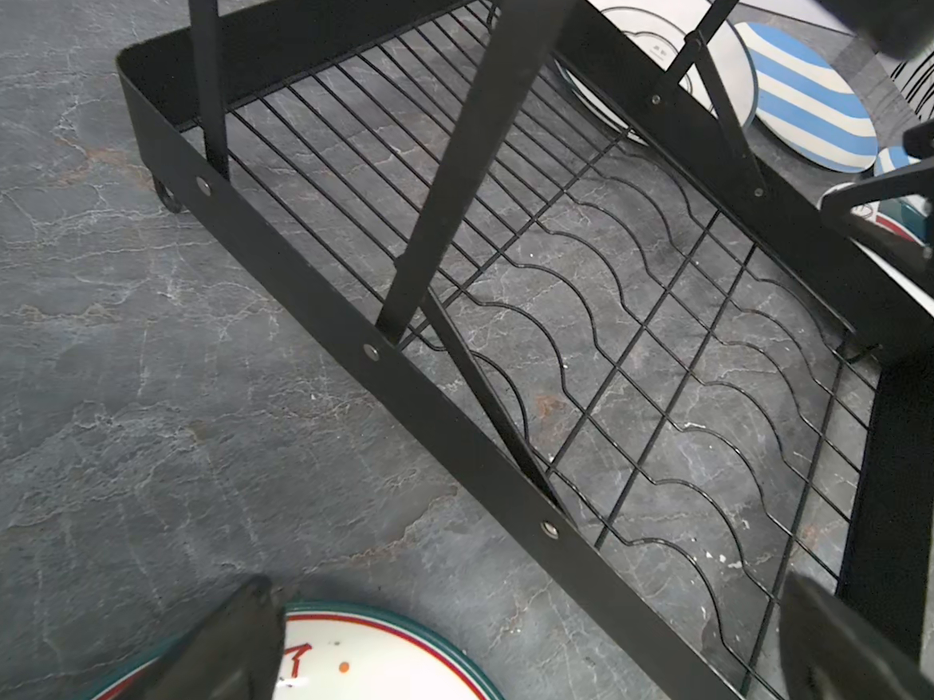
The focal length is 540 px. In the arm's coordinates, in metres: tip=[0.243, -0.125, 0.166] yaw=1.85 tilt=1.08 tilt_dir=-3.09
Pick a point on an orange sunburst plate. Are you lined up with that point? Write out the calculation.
Orange sunburst plate: at (368, 686)
Spot straight below the gripper: (389, 623)
Error right in the picture ≈ -0.004 m
Error up in the picture ≈ -0.019 m
Picture right, in the arm's axes = (cos(yaw), sin(yaw)) = (cos(1.85), sin(1.85)) = (-0.276, 0.961)
Picture up, in the arm's axes = (-sin(yaw), cos(yaw)) = (-0.961, -0.276)
Move = error right · picture right + error up · picture up = -0.004 · (-0.276, 0.961) + (-0.019) · (-0.961, -0.276) = (0.019, 0.001) m
New position = tip + move = (0.243, -0.125) + (0.019, 0.001) = (0.262, -0.124) m
Distance to move = √(0.019² + 0.001²) = 0.019 m
Lined up (within 0.02 m)? 0.019 < 0.02, so yes
